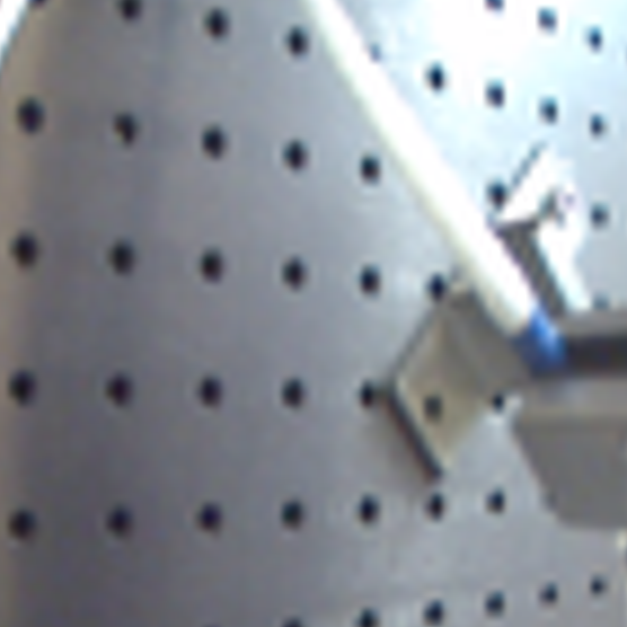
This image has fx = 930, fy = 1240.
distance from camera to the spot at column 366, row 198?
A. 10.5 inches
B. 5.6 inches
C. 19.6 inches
A.
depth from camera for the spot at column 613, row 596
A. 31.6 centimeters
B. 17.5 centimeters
A.
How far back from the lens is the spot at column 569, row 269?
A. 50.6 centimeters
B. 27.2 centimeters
B.
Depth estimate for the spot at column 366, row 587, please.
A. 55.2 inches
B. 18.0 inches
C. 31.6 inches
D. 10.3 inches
D.
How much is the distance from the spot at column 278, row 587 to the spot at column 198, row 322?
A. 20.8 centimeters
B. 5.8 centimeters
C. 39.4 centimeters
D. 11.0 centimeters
B.
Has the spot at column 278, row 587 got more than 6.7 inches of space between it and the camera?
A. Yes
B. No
A.
